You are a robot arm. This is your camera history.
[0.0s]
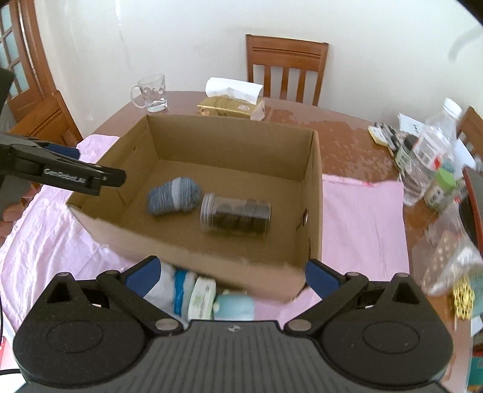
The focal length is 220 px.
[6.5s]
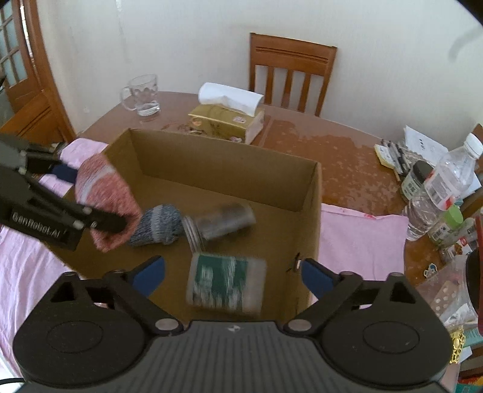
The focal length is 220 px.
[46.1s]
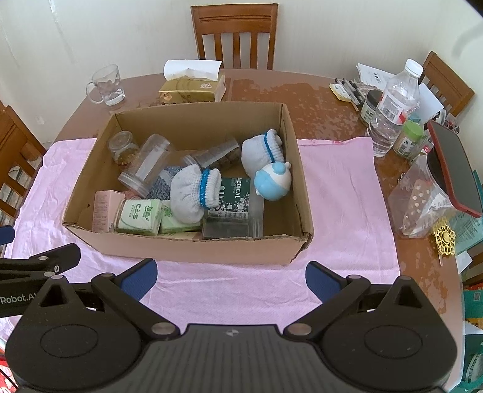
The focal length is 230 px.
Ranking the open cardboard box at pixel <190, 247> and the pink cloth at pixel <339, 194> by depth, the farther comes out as the pink cloth.
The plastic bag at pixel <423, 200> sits 11.7 in from the camera.
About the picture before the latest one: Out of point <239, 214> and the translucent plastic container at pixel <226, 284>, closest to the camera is the translucent plastic container at pixel <226, 284>.
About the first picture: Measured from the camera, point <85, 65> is 43.8 in away.
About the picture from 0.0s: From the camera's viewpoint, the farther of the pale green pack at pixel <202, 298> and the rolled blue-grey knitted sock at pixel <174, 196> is the rolled blue-grey knitted sock.
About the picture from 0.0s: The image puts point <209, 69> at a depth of 40.7 in.
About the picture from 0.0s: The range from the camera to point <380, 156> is 17.0 in.
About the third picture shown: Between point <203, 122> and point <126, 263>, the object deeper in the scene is point <203, 122>.
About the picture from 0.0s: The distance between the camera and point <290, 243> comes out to 12.0 in.
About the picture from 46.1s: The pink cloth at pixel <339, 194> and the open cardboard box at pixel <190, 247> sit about 10.3 in from each other.
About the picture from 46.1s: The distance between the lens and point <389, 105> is 12.6 in.
